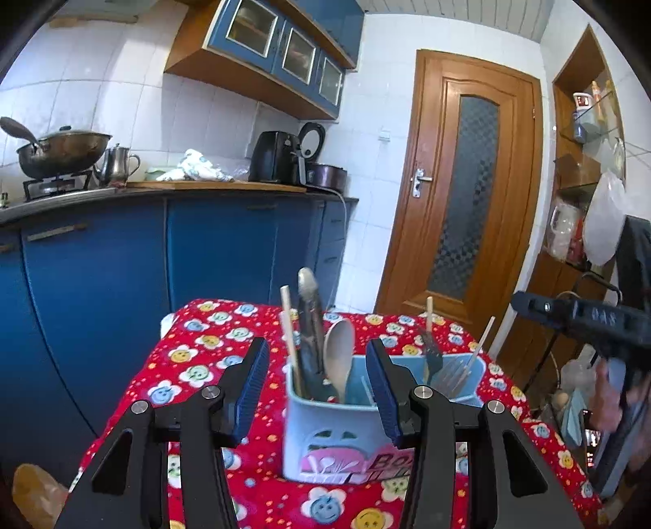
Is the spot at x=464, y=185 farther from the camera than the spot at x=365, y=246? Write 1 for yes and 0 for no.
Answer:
0
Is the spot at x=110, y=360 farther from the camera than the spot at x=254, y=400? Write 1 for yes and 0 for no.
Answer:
1
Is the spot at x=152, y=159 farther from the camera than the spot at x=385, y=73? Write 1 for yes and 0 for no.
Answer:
0
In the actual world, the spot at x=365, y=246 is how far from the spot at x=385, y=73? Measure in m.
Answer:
1.23 m.
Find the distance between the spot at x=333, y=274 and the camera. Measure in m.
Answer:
1.62 m.
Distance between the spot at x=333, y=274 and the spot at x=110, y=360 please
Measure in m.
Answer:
1.35 m.
